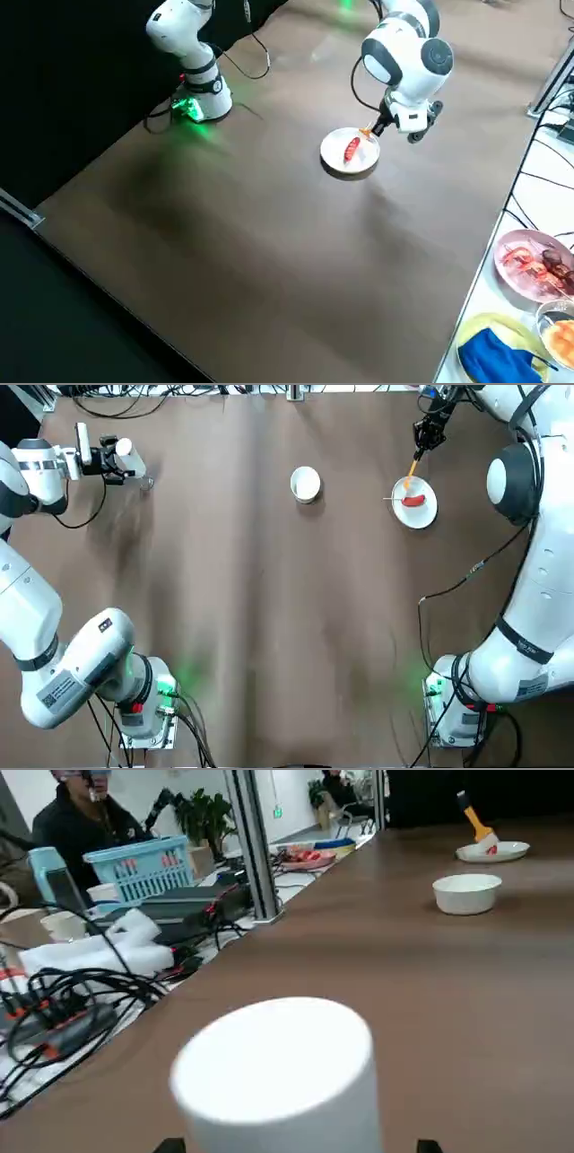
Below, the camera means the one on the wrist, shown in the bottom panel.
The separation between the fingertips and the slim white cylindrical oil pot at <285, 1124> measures 65 millimeters.
